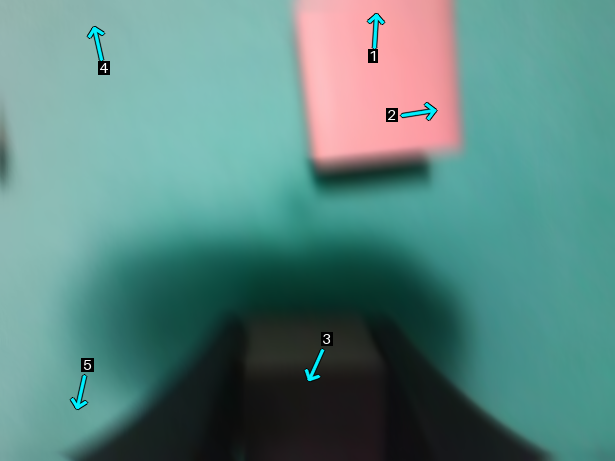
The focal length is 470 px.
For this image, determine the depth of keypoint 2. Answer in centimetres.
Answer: 9.9 centimeters.
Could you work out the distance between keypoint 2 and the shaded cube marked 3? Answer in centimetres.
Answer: 6.2 centimeters.
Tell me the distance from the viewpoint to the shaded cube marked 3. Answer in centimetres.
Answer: 9.9 centimeters.
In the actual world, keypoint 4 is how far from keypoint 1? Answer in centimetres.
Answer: 7.2 centimeters.
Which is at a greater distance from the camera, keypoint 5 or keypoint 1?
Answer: Keypoint 5.
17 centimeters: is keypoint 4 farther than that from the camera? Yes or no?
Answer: No.
